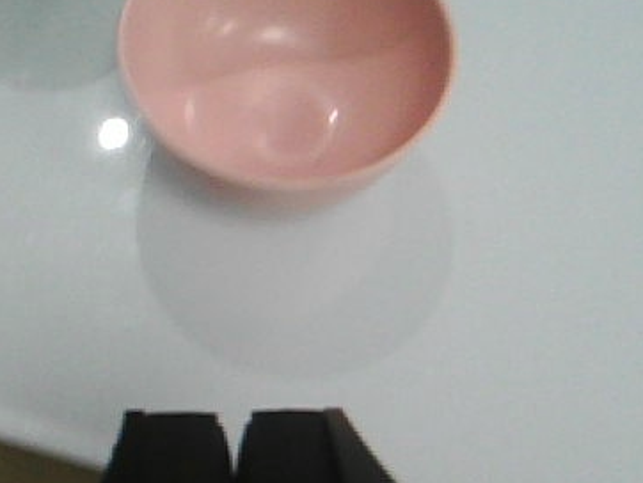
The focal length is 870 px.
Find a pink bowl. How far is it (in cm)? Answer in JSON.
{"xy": [285, 43], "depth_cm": 39.8}
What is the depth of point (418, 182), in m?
0.385
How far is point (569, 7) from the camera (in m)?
0.434
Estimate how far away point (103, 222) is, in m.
0.372
